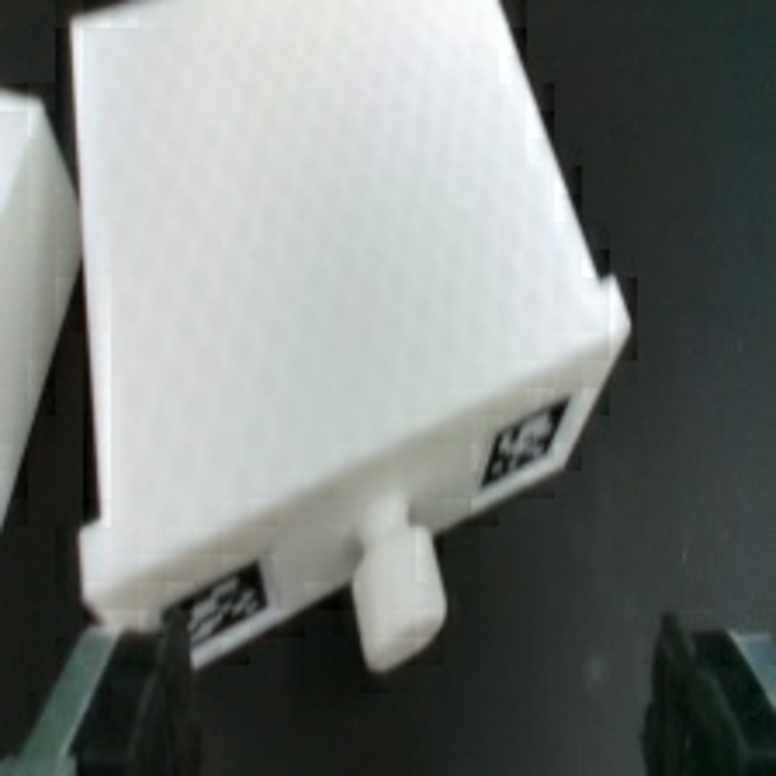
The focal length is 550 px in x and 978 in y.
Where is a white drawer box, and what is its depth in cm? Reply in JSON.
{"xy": [330, 296], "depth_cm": 11.8}
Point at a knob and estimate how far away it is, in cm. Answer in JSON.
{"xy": [393, 590], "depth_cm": 11.8}
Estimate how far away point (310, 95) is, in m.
0.13
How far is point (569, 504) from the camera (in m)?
0.15
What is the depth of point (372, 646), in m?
0.12
